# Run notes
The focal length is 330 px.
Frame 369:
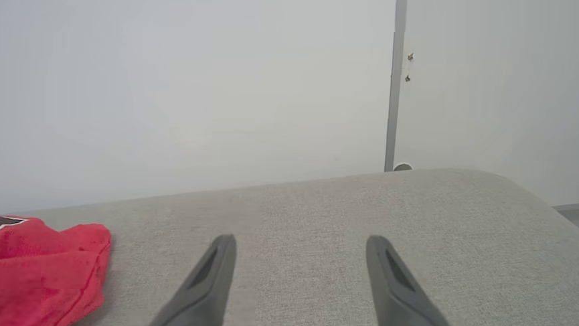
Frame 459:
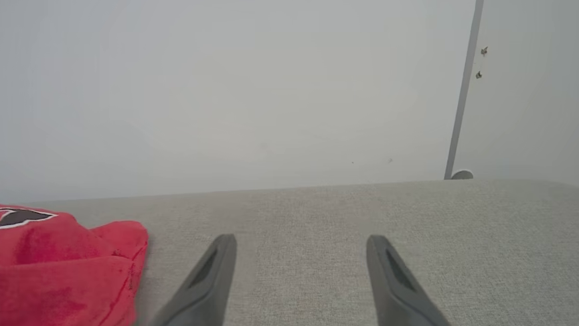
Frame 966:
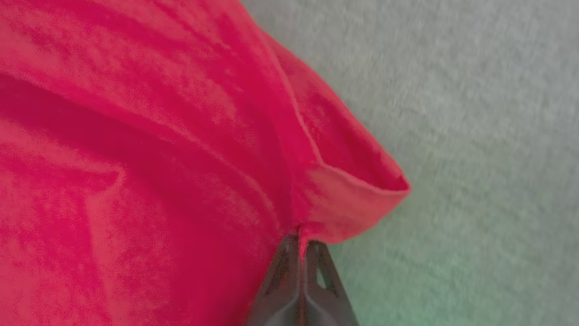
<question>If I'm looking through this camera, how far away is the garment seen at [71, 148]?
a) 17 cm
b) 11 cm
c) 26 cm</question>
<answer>b</answer>
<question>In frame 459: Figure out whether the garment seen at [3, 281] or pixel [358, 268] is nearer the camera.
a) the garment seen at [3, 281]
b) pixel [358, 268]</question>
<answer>a</answer>
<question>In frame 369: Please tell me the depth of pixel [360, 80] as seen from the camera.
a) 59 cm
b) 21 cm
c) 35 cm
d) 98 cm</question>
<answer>a</answer>
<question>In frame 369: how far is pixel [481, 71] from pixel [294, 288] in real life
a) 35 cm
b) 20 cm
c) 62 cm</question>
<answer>c</answer>
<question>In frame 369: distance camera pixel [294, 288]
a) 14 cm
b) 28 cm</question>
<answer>b</answer>
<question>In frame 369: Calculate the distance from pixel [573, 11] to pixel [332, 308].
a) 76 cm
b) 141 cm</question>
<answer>a</answer>
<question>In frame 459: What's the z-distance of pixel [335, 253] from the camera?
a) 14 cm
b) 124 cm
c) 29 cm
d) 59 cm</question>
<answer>c</answer>
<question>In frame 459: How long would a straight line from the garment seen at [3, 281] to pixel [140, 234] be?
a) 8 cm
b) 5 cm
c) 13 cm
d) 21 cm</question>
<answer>c</answer>
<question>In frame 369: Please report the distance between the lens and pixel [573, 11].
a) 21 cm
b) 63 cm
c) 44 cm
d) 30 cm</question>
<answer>b</answer>
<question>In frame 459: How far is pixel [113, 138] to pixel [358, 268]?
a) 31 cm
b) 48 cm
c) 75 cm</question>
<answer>b</answer>
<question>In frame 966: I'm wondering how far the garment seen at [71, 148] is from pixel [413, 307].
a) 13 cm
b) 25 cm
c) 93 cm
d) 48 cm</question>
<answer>a</answer>
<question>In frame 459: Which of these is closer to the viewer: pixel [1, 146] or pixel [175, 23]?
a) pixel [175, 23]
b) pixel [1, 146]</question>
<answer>a</answer>
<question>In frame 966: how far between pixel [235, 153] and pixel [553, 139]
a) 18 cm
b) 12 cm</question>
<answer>b</answer>
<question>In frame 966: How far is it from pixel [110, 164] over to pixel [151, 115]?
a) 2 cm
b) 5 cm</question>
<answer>a</answer>
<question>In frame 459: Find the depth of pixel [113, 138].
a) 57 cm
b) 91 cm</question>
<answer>a</answer>
